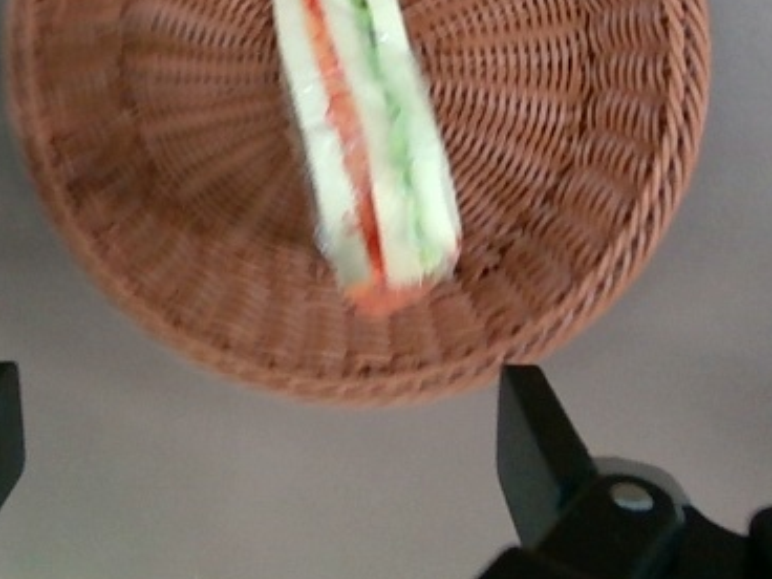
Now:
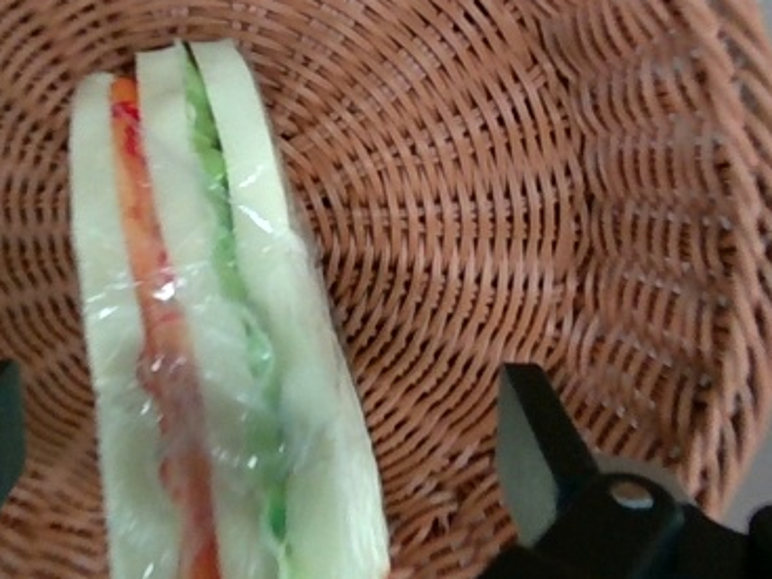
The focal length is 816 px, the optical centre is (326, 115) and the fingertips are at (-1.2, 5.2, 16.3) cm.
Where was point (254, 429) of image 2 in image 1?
[392, 143]
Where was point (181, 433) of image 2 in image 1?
[353, 143]
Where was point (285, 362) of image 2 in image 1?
[408, 113]
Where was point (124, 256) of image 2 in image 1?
[313, 61]
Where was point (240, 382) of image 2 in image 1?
[383, 121]
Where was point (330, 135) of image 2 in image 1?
[428, 7]
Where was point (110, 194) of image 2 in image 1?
[302, 28]
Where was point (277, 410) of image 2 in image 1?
[404, 134]
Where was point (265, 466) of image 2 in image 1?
[398, 158]
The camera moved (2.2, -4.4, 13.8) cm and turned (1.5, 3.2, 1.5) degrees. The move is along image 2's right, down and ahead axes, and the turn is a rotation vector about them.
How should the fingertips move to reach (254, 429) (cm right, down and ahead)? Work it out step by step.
Match in image 1: (392, 143)
Lens distortion: small
With the camera's turn undone = (392, 143) rotated by (-1.5, -3.2, -1.5) degrees = (347, 163)
Parallax in y = 163 − 429 = -266 px
Pixels from centre = 163 − 115 = 48 px
Depth = (focal length × move down − pixels from centre × move ahead) ÷ parallax = (816 × (-4.4) − 48 × 13.8) ÷ (-266) = (-3590.4 − 662.4) ÷ (-266) = -4252.8 ÷ (-266) = 16.0 cm
Right of the camera = (x − centre x) × depth ÷ focal length = (254 − 326) × 16.0 ÷ 816 = -1.4 cm
Down from the camera = (y − centre y) × depth ÷ focal length = (429 − 115) × 16.0 ÷ 816 = 6.2 cm
From the fingertips = (right, down, depth) − fingertips = (-1.4, 6.2, 16.0) − (-1.2, 5.2, 16.3) = (-0.2, 1.0, -0.3) cm
Between the fingers? yes
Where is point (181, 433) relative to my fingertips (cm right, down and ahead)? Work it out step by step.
Match in image 1: (353, 143)
Lens distortion: small
With the camera's turn undone = (353, 143) rotated by (-1.5, -3.2, -1.5) degrees = (308, 164)
Parallax in y = 164 − 433 = -269 px
Pixels from centre = 164 − 115 = 49 px
Depth = (focal length × move down − pixels from centre × move ahead) ÷ parallax = (816 × (-4.4) − 49 × 13.8) ÷ (-269) = (-3590.4 − 676.2) ÷ (-269) = -4266.6 ÷ (-269) = 15.9 cm
Right of the camera = (x − centre x) × depth ÷ focal length = (181 − 326) × 15.9 ÷ 816 = -2.8 cm
Down from the camera = (y − centre y) × depth ÷ focal length = (433 − 115) × 15.9 ÷ 816 = 6.2 cm
From the fingertips = (right, down, depth) − fingertips = (-2.8, 6.2, 15.9) − (-1.2, 5.2, 16.3) = (-1.6, 1.0, -0.4) cm
Between the fingers? yes
